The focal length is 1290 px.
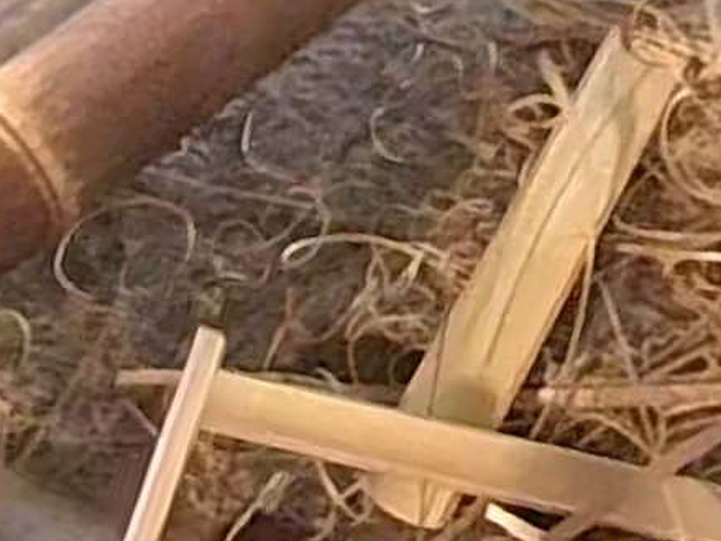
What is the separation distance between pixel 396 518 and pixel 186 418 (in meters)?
0.304

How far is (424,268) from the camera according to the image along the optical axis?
966 millimetres

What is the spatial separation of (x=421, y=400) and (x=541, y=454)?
93 mm

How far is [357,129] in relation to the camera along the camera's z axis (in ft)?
3.477

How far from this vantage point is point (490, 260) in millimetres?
953

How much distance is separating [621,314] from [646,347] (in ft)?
0.143

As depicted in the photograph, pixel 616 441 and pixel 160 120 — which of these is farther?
pixel 616 441

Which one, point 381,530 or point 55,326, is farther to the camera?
point 55,326

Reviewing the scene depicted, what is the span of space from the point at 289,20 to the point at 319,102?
37.9 cm

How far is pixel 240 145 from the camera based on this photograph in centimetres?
105.2

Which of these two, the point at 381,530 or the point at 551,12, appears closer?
the point at 381,530

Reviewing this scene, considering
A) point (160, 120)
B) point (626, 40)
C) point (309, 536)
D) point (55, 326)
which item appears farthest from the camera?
point (626, 40)

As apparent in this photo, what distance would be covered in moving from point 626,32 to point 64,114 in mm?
588

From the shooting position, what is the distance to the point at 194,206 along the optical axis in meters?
1.017

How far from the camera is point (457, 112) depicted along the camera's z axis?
1058mm

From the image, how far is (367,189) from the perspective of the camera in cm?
102.5

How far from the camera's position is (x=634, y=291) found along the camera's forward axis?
97.4 cm

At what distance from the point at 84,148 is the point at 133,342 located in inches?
13.58

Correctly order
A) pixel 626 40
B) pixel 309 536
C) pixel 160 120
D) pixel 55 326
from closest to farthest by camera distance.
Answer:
pixel 160 120 < pixel 309 536 < pixel 55 326 < pixel 626 40

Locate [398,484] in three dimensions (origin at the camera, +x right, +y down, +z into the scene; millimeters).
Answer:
(25, 143, 860)

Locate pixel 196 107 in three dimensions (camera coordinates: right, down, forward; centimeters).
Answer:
(-8.5, -8.4, 67.6)

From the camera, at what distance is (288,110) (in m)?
1.068

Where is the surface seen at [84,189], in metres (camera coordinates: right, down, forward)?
(-0.135, -0.039, 0.639)
